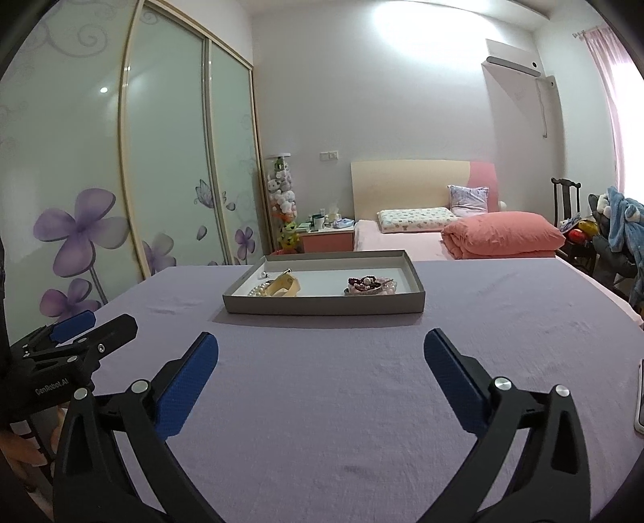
How far from point (329, 389) is point (191, 98)? (Unit: feet) Round it. Answer in JSON.
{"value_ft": 6}

Distance of point (266, 144) from the lens? (Unit: feet) Round it. Answer in JSON.
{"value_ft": 7}

Give me the depth of point (281, 110). (Unit: feet) Round it. Answer in JSON.
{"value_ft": 7}

Distance between point (281, 110) and point (203, 328) please
(Unit: feet) Round it. Answer in JSON.
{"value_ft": 8}

Next, the distance between point (334, 163) and point (362, 351). (Unit: feet) Round it. Answer in JSON.
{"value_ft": 7}

